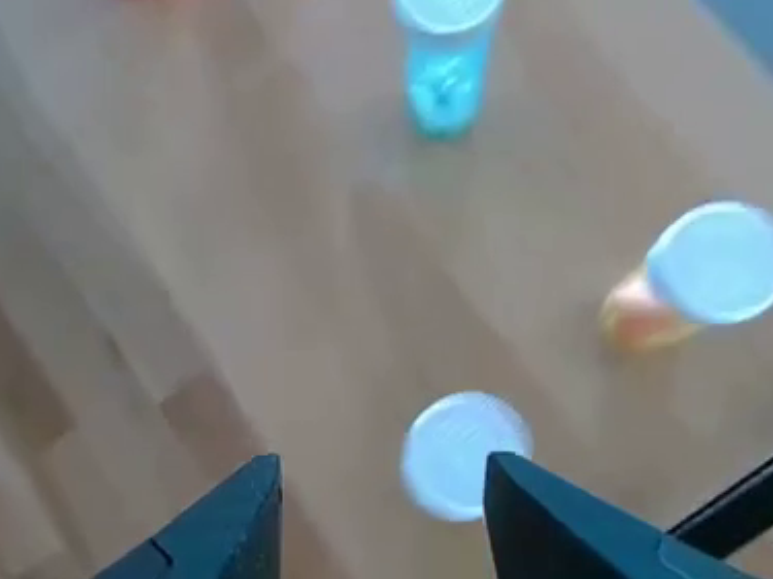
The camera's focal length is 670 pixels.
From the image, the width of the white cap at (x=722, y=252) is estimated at 3 cm.
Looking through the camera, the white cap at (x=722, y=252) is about 14 cm away.
